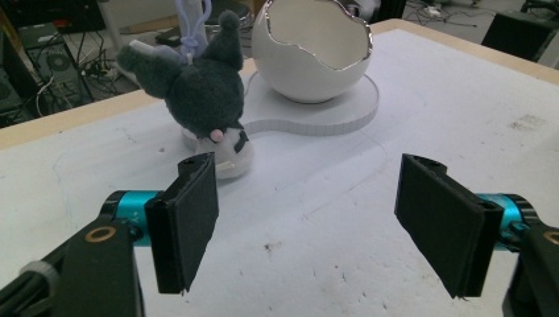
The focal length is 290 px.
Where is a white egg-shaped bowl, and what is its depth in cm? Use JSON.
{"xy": [311, 40], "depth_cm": 36.9}
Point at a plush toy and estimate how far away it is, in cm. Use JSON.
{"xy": [197, 82], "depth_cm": 20.8}
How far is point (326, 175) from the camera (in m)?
0.271
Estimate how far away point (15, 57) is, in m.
1.201
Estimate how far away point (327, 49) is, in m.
0.367
